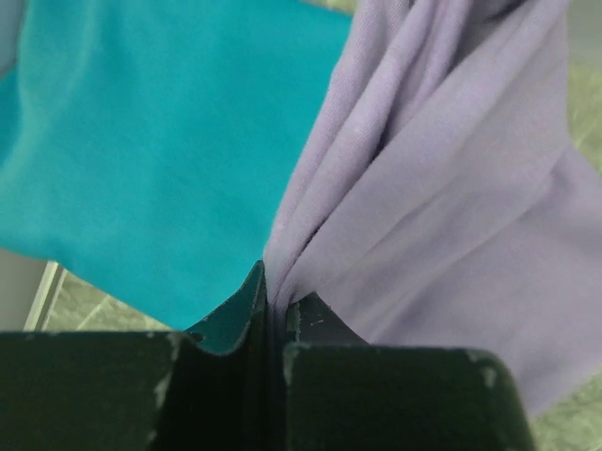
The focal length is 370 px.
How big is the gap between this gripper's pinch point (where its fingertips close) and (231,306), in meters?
0.054

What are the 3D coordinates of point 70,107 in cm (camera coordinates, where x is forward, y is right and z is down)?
(20.7, -13.0, -6.8)

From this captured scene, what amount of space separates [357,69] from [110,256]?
16.4cm

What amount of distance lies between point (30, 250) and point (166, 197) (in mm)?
91

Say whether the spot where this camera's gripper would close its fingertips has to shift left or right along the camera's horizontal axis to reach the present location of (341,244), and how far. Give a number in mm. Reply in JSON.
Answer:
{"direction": "right", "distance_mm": 21}

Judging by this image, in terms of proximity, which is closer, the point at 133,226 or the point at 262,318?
the point at 262,318

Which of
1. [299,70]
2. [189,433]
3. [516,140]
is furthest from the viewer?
[299,70]

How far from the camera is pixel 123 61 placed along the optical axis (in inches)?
8.03

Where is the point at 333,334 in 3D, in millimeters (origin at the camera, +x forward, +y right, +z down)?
(78, 7, 23)

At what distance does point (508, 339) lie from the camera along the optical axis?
0.655ft

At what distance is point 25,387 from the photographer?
0.102ft

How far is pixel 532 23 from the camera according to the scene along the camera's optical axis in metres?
0.143

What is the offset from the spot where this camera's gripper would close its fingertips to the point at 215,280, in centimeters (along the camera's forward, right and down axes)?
(5.3, -4.0, 1.1)

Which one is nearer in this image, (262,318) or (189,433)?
(189,433)

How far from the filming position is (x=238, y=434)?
6.2cm

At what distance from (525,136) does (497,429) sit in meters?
0.182

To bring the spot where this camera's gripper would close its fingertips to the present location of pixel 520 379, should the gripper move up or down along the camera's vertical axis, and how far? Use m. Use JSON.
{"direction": "down", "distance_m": 0.067}

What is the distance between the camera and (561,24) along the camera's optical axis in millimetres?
153

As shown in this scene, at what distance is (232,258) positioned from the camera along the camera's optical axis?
19.9cm

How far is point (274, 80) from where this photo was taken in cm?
19.9

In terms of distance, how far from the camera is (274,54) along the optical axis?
19.9cm

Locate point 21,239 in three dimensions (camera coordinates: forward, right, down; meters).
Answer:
(0.210, -0.160, 0.006)

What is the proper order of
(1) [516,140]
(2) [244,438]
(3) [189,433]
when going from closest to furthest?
(3) [189,433] < (2) [244,438] < (1) [516,140]

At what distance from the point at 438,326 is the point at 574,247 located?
81mm

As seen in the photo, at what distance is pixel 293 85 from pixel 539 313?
0.181m

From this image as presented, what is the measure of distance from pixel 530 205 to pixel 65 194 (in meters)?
0.252

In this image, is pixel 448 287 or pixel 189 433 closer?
pixel 189 433
